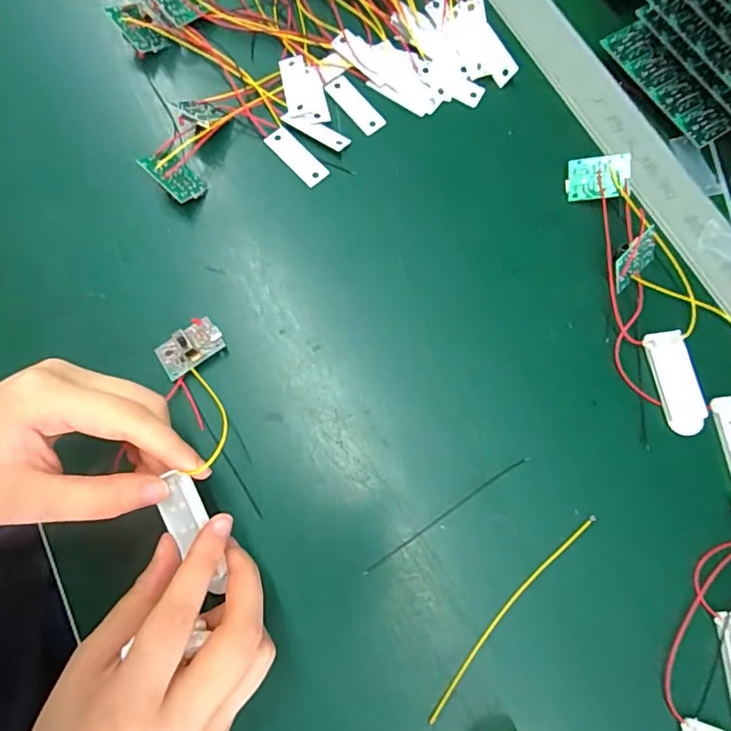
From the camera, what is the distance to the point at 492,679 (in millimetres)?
252

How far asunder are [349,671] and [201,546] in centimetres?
10.7

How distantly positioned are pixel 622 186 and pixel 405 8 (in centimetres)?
19.0

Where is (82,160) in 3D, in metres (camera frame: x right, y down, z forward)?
(-0.192, -0.139, 0.350)

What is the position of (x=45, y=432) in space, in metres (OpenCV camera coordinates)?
(-0.127, 0.026, 0.205)

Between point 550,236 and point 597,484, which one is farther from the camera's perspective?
point 550,236

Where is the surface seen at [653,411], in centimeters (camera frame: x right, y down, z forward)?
(16.1, 2.5, 28.8)

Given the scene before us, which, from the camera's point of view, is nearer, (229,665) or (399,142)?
(229,665)

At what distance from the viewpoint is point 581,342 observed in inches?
11.83

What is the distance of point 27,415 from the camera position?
0.656ft

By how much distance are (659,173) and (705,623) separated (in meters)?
0.264

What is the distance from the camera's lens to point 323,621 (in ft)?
0.857

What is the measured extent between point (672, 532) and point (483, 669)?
0.121m

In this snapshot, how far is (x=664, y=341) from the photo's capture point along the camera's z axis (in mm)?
297

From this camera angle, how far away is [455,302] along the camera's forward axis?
0.311 meters

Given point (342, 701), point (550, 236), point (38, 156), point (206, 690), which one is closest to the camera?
point (206, 690)

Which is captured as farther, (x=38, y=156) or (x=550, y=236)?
(x=38, y=156)

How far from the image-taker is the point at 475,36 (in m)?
0.342

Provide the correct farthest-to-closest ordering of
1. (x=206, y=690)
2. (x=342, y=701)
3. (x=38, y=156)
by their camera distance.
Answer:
(x=38, y=156) → (x=342, y=701) → (x=206, y=690)

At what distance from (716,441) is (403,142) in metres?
0.259

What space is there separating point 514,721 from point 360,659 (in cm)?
7.9

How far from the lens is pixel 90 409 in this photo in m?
0.205

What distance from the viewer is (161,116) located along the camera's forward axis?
35.2 cm
